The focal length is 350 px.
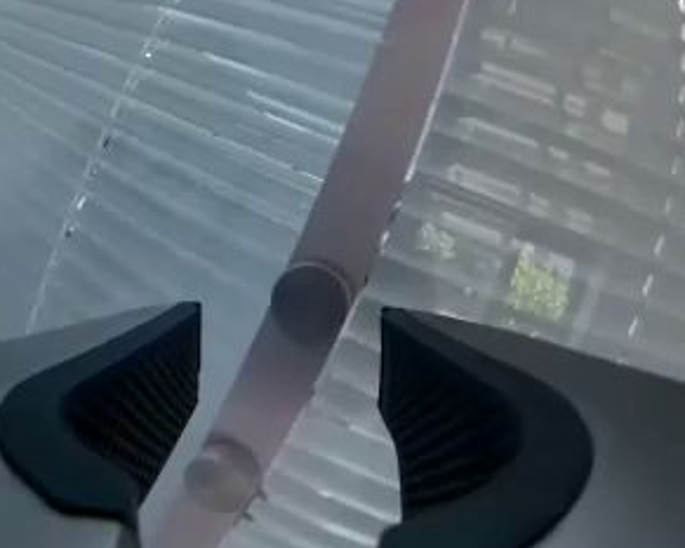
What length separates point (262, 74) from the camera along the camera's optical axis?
14.6cm

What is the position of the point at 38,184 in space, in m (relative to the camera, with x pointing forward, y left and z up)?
(0.169, 0.187, 0.042)

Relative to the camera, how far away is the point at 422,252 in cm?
14.8

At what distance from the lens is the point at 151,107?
6.10 inches

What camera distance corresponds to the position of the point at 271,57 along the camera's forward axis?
0.145 m

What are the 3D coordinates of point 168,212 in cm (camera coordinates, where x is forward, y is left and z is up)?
(16.0, 8.5, 2.6)

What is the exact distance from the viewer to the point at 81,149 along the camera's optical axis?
16.3 centimetres

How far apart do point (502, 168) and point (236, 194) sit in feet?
0.385

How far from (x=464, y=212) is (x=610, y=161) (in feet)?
0.235

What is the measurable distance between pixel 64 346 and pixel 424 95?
153 mm

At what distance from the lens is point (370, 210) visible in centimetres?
14.8

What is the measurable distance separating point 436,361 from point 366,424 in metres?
0.088

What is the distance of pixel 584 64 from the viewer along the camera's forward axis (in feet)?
0.426

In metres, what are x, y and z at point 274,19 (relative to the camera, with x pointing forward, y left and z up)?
(0.142, 0.032, 0.124)

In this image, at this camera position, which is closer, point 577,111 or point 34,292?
point 577,111

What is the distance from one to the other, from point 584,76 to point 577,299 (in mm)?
98

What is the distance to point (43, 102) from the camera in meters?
0.162

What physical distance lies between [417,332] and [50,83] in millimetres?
254

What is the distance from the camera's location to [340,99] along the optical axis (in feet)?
0.473
